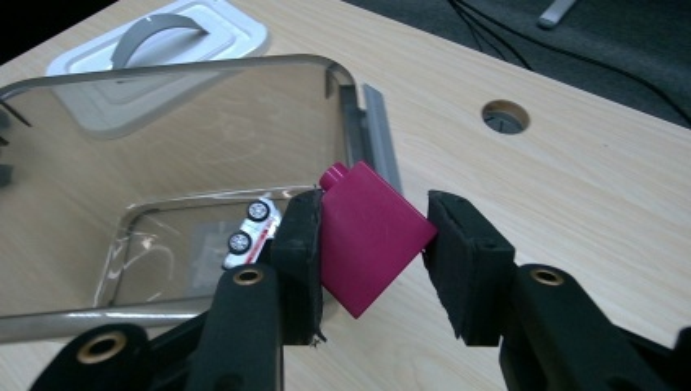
Give an estimate of the distance between point <372, 134> and point <629, 54>. I need it in centimeters. A rough figure will do. Tell me briefly.
Answer: roughly 171 cm
What is the depth value of point <481, 44>? I need it in centimeters. A rough figure will do. Tell me briefly.
Answer: Depth: 144 cm.
For this image, determine the depth of point <372, 134>. I need it in centimeters. A rough figure will do. Tell me briefly.
Answer: Approximately 19 cm.
Can you tell how far point <35, 82> is from the camera? I need it in centimeters. A rough figure will do. Tell me briefly.
Answer: Somewhere near 23 cm.
